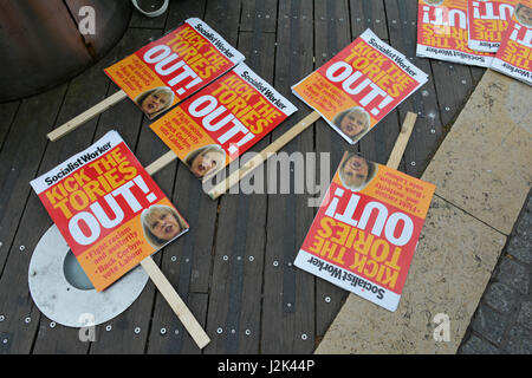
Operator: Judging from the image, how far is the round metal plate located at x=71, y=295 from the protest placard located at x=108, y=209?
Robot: Roughly 0.40 metres.
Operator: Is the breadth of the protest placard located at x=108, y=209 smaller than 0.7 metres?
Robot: yes
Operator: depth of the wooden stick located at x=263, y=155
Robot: Depth: 2.37 metres.
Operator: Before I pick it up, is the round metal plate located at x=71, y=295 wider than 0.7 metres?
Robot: no
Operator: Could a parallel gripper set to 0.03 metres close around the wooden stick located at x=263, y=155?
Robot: no
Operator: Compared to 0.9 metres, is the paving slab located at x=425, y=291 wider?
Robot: no
